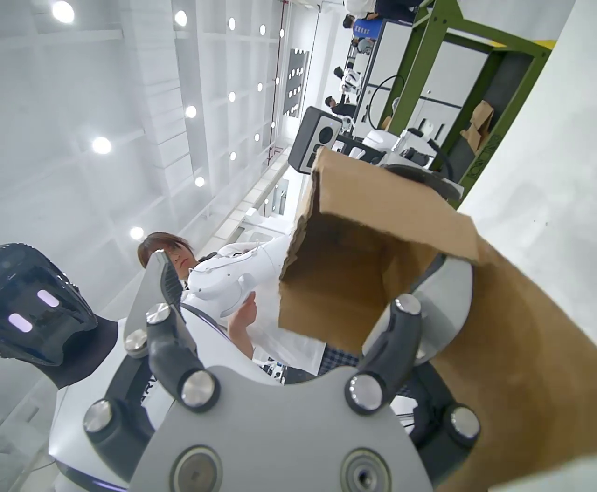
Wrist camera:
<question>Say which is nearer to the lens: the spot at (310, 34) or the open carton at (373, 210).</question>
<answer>Between the spot at (310, 34) and the open carton at (373, 210), the one that comes first in depth is the open carton at (373, 210).</answer>
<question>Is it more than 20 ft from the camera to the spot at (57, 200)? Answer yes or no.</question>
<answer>no</answer>
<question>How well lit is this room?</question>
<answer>The room is brightly lit by many ceiling lights.</answer>
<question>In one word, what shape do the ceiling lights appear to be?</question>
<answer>Round</answer>
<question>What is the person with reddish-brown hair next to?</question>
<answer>The person is next to a white robot with a glossy black face.</answer>
